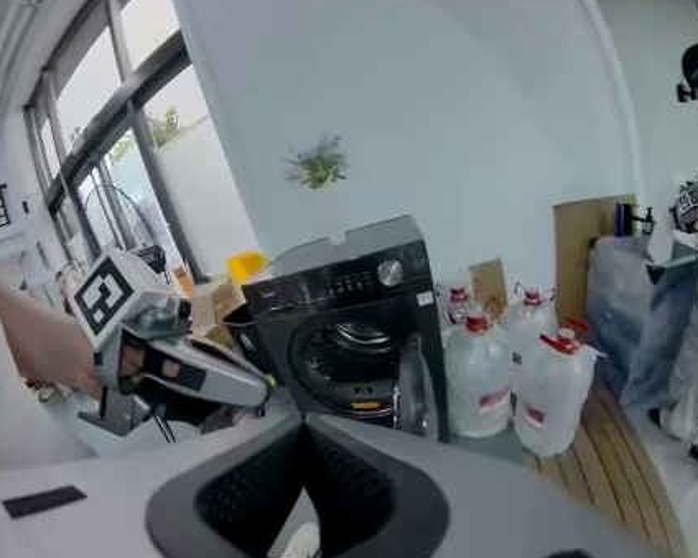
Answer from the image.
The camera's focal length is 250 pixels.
Seen from the camera, the machine at (x=339, y=311) lies at a depth of 0.71 meters.
The depth of pixel (x=198, y=270) is 2.01 meters.
Looking through the camera, pixel (x=180, y=251) is about 1.96 meters away.
Taking depth into account, pixel (x=198, y=270) and the machine at (x=339, y=311) are 1.87 meters apart.
Pixel (x=122, y=183) has a depth from the camera of 1.87 meters.
distance from pixel (x=134, y=410) to pixel (x=180, y=251) is roughly 2.29 meters
